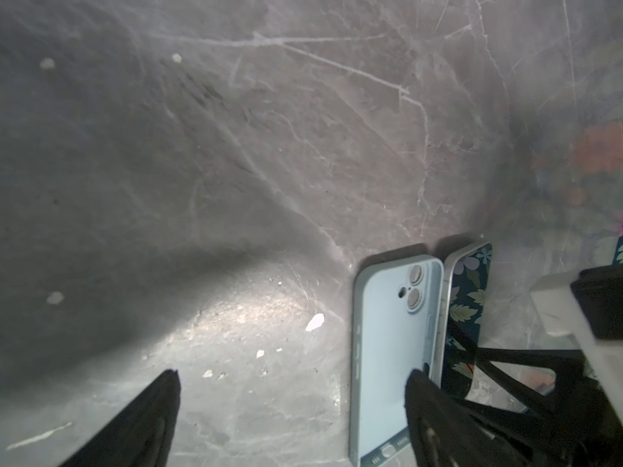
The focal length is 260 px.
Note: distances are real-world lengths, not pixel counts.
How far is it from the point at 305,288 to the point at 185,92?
105 millimetres

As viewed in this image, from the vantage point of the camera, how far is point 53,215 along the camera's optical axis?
0.085 metres

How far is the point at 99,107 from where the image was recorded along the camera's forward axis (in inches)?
3.44

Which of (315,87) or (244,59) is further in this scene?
(315,87)

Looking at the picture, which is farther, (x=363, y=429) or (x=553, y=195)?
(x=553, y=195)

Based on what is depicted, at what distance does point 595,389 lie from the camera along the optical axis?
184 mm

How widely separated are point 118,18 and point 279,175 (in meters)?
0.078

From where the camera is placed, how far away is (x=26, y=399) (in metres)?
0.088

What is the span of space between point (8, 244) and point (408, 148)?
195 millimetres

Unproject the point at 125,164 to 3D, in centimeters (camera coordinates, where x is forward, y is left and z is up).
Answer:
(9.4, 7.0, 2.4)

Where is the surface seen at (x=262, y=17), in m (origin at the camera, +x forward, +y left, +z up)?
(0.112, 0.021, 0.087)

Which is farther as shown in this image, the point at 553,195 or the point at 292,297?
the point at 553,195

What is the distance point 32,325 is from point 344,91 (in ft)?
0.537

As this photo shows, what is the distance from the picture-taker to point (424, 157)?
183mm

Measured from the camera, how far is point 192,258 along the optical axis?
0.112 m

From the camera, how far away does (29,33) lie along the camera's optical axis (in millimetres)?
75

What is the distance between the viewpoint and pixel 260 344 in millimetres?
138
